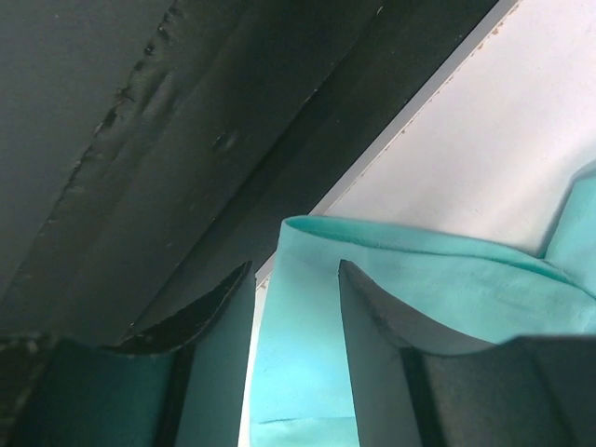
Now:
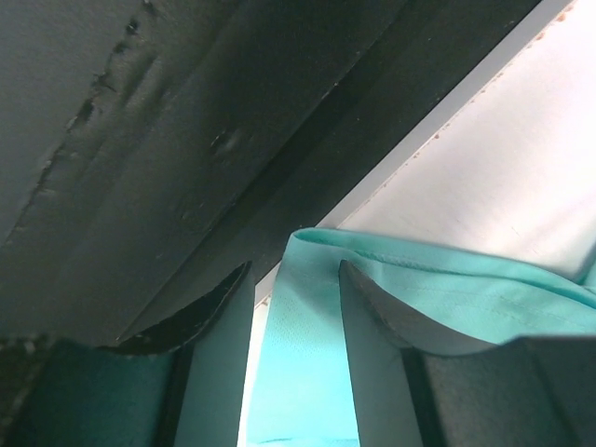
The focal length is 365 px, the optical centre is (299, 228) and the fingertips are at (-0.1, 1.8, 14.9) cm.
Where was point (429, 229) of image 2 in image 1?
[404, 213]
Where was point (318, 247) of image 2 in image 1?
[308, 233]
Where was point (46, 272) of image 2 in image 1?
[71, 261]
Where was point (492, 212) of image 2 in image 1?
[457, 196]
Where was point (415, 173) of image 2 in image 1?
[387, 164]
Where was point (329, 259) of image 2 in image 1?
[319, 245]
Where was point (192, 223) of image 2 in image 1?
[198, 213]
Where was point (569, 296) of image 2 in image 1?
[530, 269]
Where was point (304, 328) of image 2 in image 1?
[301, 312]
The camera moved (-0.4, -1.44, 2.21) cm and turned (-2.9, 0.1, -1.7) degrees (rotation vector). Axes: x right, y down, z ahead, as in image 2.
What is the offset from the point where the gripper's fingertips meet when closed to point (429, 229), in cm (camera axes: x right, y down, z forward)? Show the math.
In image 1: (404, 213)
Lens distortion: small
Corrected for the turn = (404, 213) rotated by (2.9, -0.1, 1.7) degrees = (404, 198)
Shift in y = 198 - 229 = -31 px
Pixels from centre = 198 - 228 = -30 px
Depth = (focal length * move down - pixels from centre * move ahead) / shift = (365 * (-1.44) - (-30) * 2.21) / (-31) = (-525.6 - (-66.3)) / (-31) = -459.3 / (-31) = 14.8 cm
Right of the camera = (x - centre x) * depth / focal length = (429 - 299) * 14.8 / 365 = 5.3 cm
Down from the camera = (y - centre y) * depth / focal length = (229 - 228) * 14.8 / 365 = 0.0 cm
Offset = (right, down, depth) - fingertips = (5.3, 0.0, 14.8) - (-0.1, 1.8, 14.9) = (5.4, -1.8, -0.1) cm
Between the fingers? no
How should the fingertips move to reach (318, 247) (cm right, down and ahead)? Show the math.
In image 1: (308, 233)
Lens distortion: small
Corrected for the turn = (308, 233) rotated by (2.9, -0.1, 1.7) degrees = (307, 215)
Shift in y = 215 - 247 = -32 px
Pixels from centre = 215 - 228 = -13 px
Depth = (focal length * move down - pixels from centre * move ahead) / shift = (365 * (-1.44) - (-13) * 2.21) / (-32) = (-525.6 - (-28.73)) / (-32) = -496.87 / (-32) = 15.5 cm
Right of the camera = (x - centre x) * depth / focal length = (318 - 299) * 15.5 / 365 = 0.8 cm
Down from the camera = (y - centre y) * depth / focal length = (247 - 228) * 15.5 / 365 = 0.8 cm
Offset = (right, down, depth) - fingertips = (0.8, 0.8, 15.5) - (-0.1, 1.8, 14.9) = (0.9, -1.0, 0.6) cm
Between the fingers? maybe
